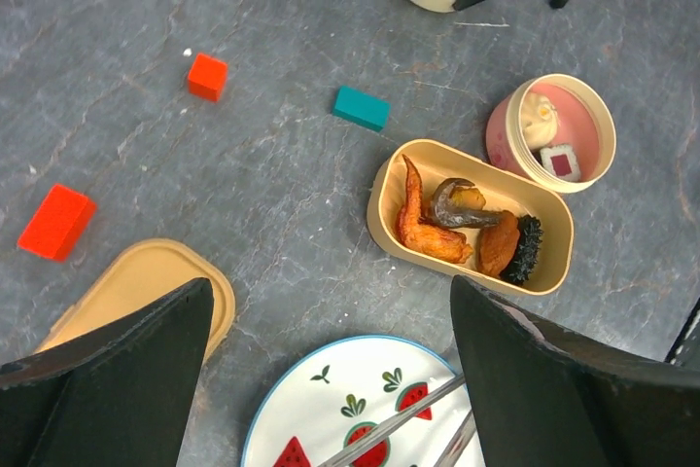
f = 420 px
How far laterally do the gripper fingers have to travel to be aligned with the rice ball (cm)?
For the rice ball: 22.6cm to the right.
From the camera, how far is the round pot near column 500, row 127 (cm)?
Maybe 39.7cm.
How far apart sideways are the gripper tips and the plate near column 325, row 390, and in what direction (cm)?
Around 0.6cm to the left.
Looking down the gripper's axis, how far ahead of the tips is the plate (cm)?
Estimated 3.8cm.
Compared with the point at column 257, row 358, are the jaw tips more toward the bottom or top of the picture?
The jaw tips are nearer the top of the picture than the point at column 257, row 358.
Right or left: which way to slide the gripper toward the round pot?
Right, that's it.
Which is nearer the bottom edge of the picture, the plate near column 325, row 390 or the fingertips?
The plate near column 325, row 390 is nearer the bottom of the picture than the fingertips.
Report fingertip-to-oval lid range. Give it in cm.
I'd put it at 23.0cm.
